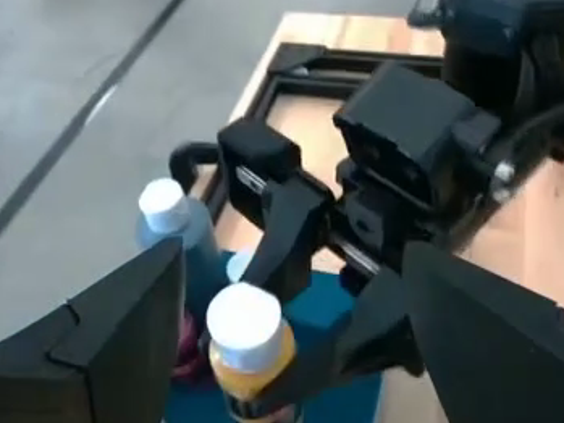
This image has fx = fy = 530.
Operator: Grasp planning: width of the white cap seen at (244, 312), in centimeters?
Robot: about 2.6 cm
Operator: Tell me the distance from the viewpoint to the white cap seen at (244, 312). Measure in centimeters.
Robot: about 18.5 cm
